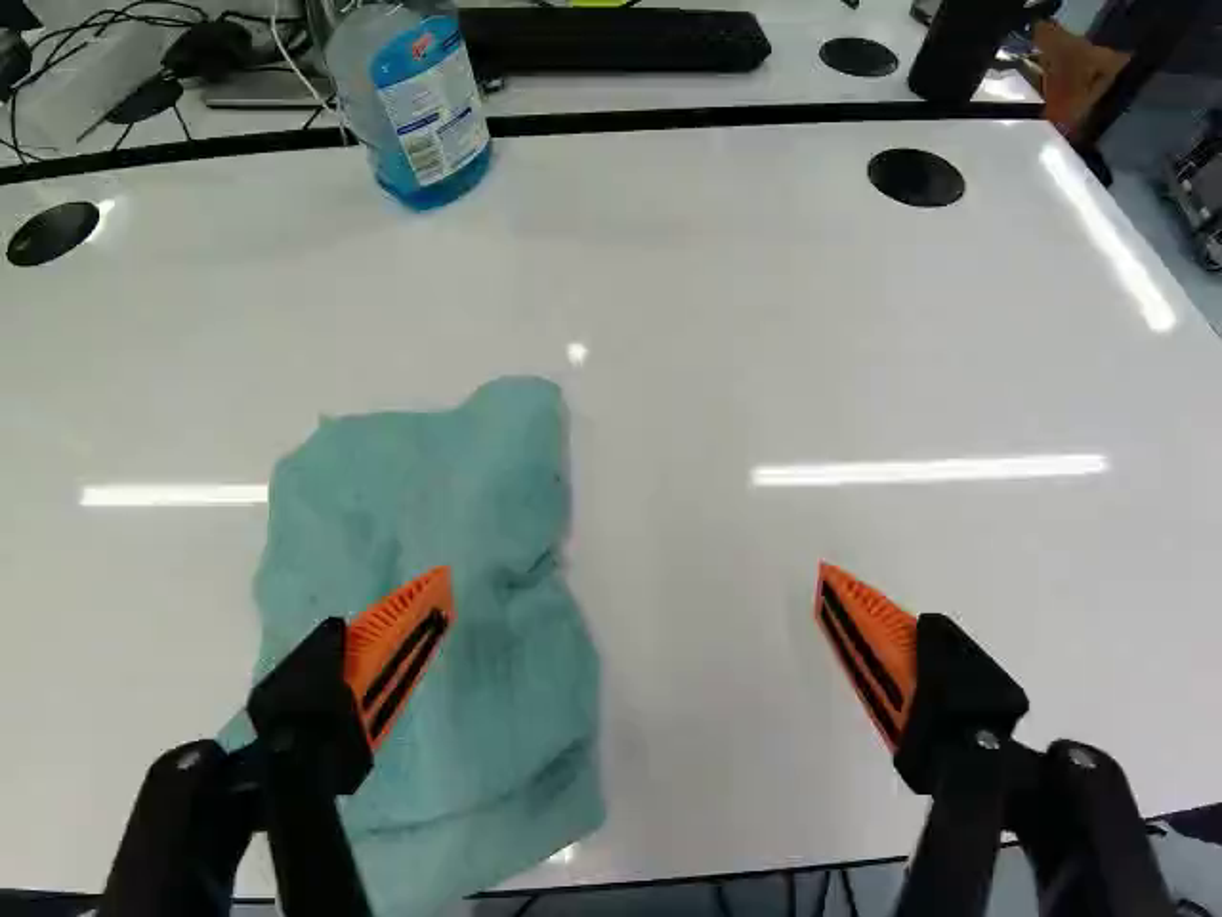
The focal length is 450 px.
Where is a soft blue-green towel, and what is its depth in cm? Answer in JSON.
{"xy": [482, 784], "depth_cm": 20.4}
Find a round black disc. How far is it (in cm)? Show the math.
Pixel: (850, 56)
Edges: (820, 56), (894, 56)
Size in pixels = 894 − 820 = 74 px
Real size ≈ 8.8 cm
Depth = focal length × real size / size in pixels = 450 × 8.8 / 74 = 53.5 cm
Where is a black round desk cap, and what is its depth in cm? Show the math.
Pixel: (913, 176)
Edges: (870, 162), (964, 193)
Size in pixels = √((964 − 870)² + (193 − 162)²) = 99 px
Real size ≈ 9.1 cm
Depth = focal length × real size / size in pixels = 450 × 9.1 / 99 = 41.4 cm
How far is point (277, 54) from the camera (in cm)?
47.5
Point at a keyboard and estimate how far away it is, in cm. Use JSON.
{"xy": [510, 39], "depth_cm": 48.3}
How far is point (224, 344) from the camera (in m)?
0.349
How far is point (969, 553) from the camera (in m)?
0.272
